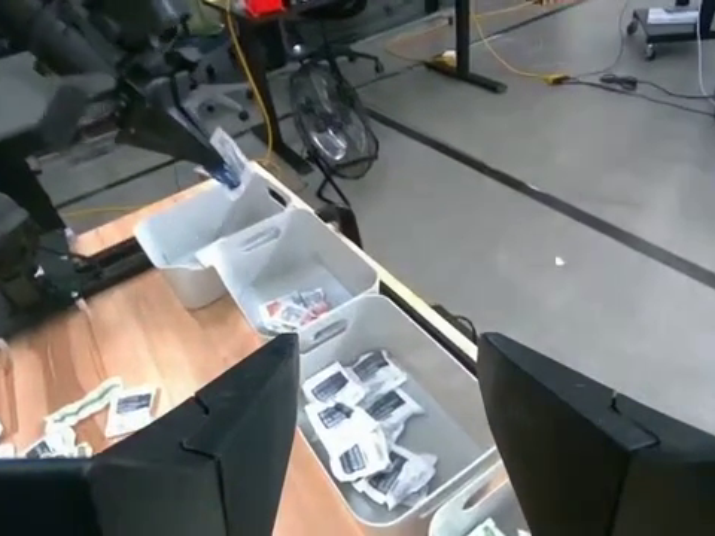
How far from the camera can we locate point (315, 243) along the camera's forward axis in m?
0.630

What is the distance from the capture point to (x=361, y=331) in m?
0.492

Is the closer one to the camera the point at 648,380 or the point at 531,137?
the point at 648,380

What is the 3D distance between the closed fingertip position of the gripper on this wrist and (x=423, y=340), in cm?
33.8

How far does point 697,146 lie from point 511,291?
1.283 metres

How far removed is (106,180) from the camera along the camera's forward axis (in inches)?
105.57

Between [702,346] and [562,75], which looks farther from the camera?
[562,75]

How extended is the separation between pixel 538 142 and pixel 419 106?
2.727 ft

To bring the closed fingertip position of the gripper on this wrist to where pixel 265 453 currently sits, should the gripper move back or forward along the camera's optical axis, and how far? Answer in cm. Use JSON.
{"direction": "back", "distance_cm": 3.2}

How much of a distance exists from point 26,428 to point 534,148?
239.3 centimetres

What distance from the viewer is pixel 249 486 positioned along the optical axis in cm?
6.9

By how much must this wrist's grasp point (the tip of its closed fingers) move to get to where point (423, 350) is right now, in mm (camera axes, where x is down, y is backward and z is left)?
(58, -337, -52)

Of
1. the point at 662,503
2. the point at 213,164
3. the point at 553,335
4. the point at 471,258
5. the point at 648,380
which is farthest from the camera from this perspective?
the point at 471,258

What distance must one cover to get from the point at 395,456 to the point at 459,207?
5.947 ft

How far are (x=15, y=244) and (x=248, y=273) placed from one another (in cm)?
28.8

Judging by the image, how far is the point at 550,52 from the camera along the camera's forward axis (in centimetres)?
327.5

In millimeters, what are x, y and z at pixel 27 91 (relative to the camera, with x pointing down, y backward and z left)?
(-366, -975, 683)

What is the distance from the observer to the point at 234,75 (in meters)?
3.218

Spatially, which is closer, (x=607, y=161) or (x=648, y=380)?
(x=648, y=380)

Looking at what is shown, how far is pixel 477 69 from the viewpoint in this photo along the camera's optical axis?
3.261 m

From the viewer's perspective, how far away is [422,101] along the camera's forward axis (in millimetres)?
3021

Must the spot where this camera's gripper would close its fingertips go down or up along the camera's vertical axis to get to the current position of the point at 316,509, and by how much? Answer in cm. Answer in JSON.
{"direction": "down", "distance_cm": 18.7}

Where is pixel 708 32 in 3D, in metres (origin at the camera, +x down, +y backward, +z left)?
(-1.329, -2.720, -1.971)

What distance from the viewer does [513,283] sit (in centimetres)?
174.2

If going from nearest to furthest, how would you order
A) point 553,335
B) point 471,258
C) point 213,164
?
point 213,164, point 553,335, point 471,258

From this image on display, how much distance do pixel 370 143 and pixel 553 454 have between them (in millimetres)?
2379

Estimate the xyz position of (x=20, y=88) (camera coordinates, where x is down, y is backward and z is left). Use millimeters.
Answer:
(-381, -1000, 717)
